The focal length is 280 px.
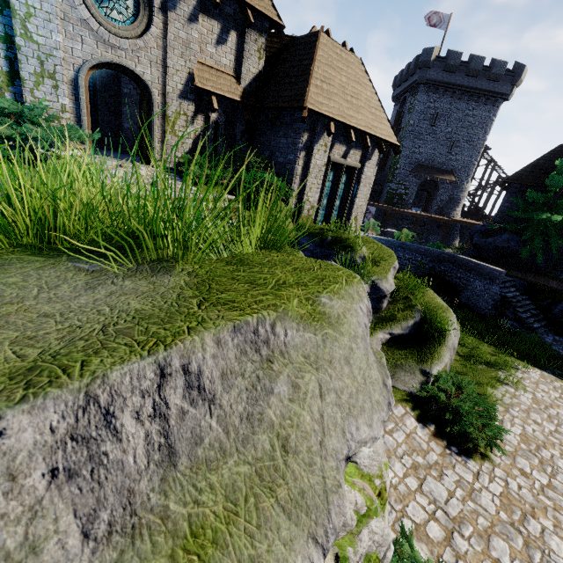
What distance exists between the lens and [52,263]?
164 cm

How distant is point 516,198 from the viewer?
68.1 feet

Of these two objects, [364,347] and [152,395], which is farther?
[364,347]

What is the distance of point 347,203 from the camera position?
562 inches

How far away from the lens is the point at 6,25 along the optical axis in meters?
7.14

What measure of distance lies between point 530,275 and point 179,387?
2514cm

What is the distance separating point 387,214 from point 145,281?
37.7 m

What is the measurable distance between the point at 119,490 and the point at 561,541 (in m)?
7.99

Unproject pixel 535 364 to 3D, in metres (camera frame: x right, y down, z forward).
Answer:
(10.97, 3.59, 12.17)

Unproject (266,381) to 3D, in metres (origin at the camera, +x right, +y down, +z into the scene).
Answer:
(-0.07, 0.46, 1.29)

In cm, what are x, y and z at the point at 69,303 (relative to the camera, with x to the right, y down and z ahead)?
(-98, 10, 130)

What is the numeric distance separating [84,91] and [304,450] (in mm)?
11516

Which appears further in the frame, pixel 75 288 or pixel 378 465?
pixel 378 465

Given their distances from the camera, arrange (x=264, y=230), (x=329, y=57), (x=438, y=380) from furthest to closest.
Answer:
(x=329, y=57) > (x=438, y=380) > (x=264, y=230)

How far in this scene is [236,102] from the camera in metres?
11.7

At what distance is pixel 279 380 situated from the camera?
1334 millimetres

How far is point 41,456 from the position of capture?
0.71 m

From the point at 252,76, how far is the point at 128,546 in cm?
1409

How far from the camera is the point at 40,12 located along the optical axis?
728cm

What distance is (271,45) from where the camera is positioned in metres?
12.3

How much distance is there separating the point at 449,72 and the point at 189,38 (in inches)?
1369

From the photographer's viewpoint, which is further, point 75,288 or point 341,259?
point 341,259

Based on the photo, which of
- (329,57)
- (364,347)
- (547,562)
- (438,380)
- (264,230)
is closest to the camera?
(364,347)
